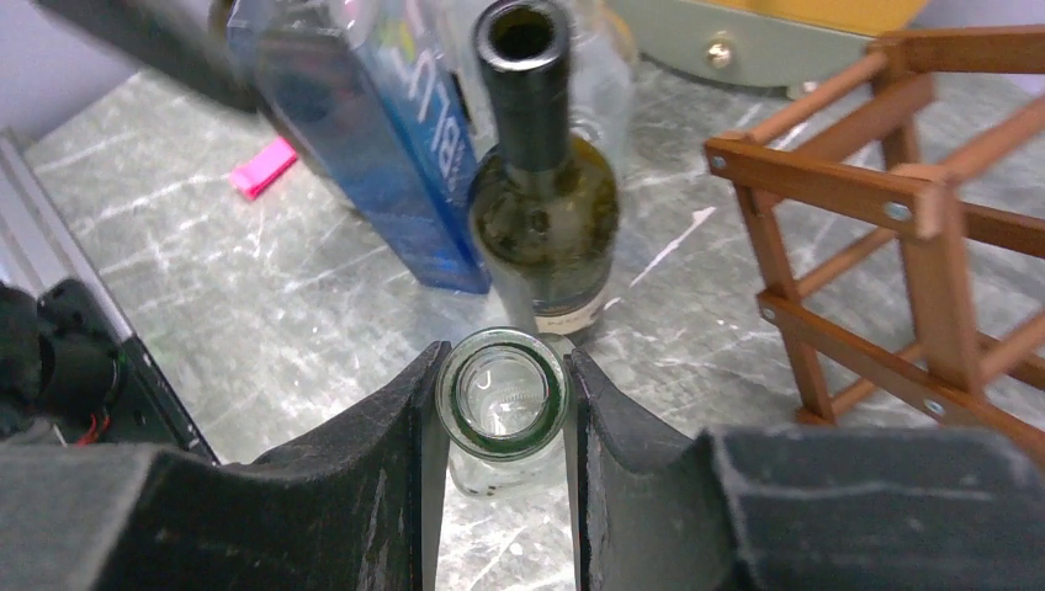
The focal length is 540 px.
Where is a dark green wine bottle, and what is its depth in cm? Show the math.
Location: (541, 209)
Edge pixels: (478, 167), (611, 167)
Span in pixels = 611 - 478 = 133 px
Actual span ≈ 6.0 cm
Depth = focal length · actual span / span in pixels = 540 · 6.0 / 133 = 24.4 cm
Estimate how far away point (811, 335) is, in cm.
30.7
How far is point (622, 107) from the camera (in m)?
0.355
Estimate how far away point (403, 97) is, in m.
0.219
